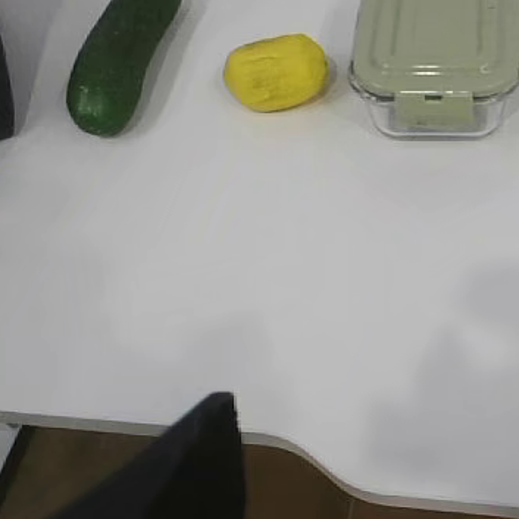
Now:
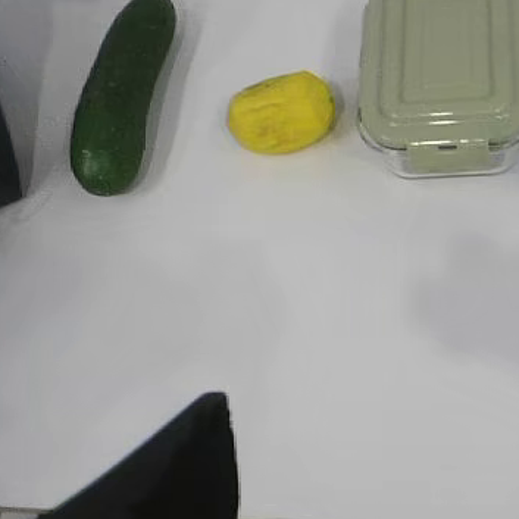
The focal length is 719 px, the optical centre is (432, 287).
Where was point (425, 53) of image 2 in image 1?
[418, 18]
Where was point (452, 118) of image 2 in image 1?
[439, 70]
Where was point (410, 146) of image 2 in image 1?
[399, 94]
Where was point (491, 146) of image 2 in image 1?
[475, 98]
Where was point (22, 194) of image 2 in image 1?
[14, 133]
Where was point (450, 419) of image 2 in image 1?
[420, 350]
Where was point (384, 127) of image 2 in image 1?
[375, 75]
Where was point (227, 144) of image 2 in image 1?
[221, 101]
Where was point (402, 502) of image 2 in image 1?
[366, 423]
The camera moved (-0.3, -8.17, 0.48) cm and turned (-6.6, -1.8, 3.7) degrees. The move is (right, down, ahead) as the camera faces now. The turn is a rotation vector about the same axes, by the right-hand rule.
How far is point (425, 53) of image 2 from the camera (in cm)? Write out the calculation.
Same point in image 1: (418, 18)
Lens distortion: small
Corrected for the turn = (418, 18) rotated by (6.6, 1.8, -3.7) degrees = (419, -80)
Parallax in y = -80 − 53 = -133 px
Pixels from centre = -80 − 287 = -367 px
Depth = (focal length × move down − pixels from centre × move ahead) / parallax = (719 × (-8.17) − (-367) × 0.48) / (-133) = (-5874.23 − (-176.16)) / (-133) = -5698.07 / (-133) = 42.8 cm
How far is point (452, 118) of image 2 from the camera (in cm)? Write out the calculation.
Same point in image 1: (439, 70)
Lens distortion: small
Corrected for the turn = (439, 70) rotated by (6.6, 1.8, -3.7) degrees = (445, -25)
Parallax in y = -25 − 118 = -143 px
Pixels from centre = -25 − 287 = -312 px
Depth = (focal length × move down − pixels from centre × move ahead) / parallax = (719 × (-8.17) − (-312) × 0.48) / (-143) = (-5874.23 − (-149.76)) / (-143) = -5724.47 / (-143) = 40.0 cm
